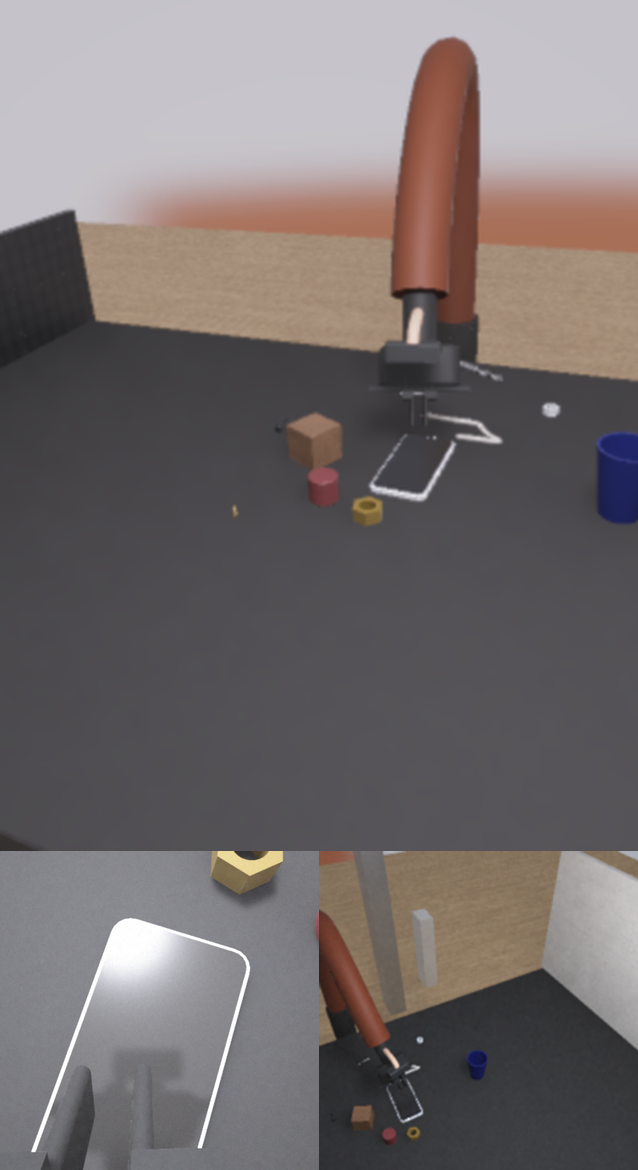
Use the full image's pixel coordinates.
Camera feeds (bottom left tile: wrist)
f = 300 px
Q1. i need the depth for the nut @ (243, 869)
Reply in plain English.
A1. The nut @ (243, 869) appears at a camera distance of 5.9 inches.

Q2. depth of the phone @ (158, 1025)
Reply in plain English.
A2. The z-distance from the camera to the phone @ (158, 1025) is 5.6 inches.

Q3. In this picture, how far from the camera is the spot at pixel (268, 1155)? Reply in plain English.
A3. The camera is separated from the spot at pixel (268, 1155) by 5.6 inches.

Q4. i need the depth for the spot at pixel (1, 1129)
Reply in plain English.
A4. Measured from the camera, the spot at pixel (1, 1129) is 5.5 inches away.

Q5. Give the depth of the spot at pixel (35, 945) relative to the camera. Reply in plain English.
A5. The image puts the spot at pixel (35, 945) at a depth of 6.2 inches.

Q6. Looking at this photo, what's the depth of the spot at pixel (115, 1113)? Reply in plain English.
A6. The depth of the spot at pixel (115, 1113) is 5.4 inches.

